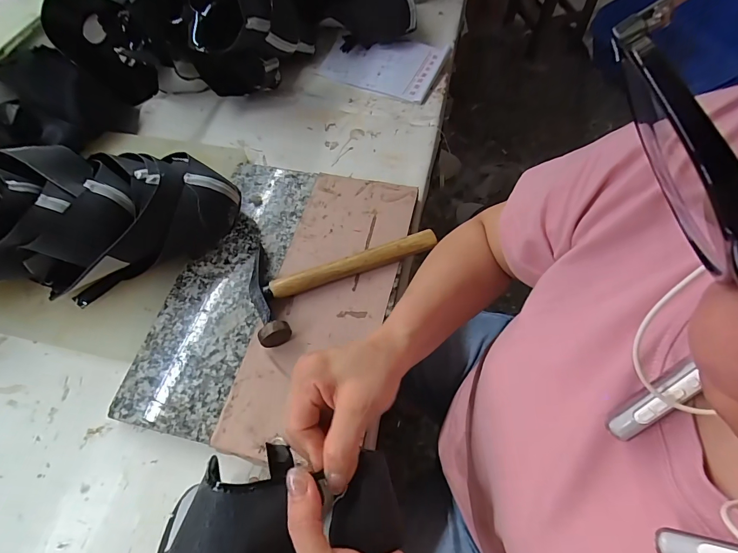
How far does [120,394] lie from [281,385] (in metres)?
0.180

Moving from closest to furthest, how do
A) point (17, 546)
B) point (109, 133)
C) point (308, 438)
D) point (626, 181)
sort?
point (626, 181) → point (308, 438) → point (17, 546) → point (109, 133)

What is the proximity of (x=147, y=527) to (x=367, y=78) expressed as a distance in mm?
722

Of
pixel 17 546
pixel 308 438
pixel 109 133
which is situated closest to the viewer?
pixel 308 438

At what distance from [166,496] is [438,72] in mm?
754

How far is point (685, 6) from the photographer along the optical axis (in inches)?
71.34

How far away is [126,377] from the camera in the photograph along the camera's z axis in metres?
0.423

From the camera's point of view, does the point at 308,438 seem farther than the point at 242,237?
No

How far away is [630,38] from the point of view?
1808 millimetres

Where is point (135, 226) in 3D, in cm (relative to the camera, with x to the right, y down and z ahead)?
(-27.0, -5.8, 43.2)

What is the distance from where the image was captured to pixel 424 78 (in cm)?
68.3

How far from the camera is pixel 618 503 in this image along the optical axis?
0.192 meters

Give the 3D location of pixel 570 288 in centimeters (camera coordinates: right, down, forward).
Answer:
(13.3, 0.8, 24.7)

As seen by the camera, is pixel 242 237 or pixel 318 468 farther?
pixel 242 237

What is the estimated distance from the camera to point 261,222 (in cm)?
51.9

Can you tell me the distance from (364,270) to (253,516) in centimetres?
28.9

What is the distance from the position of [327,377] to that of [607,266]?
0.192 m

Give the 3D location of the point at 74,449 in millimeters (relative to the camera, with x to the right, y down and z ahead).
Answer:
(-325, 191, 413)

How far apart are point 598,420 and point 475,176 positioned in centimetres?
138.1

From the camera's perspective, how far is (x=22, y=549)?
1.213 ft

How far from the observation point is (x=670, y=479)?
0.178 m

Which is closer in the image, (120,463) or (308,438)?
(308,438)

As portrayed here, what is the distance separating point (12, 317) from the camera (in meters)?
0.469
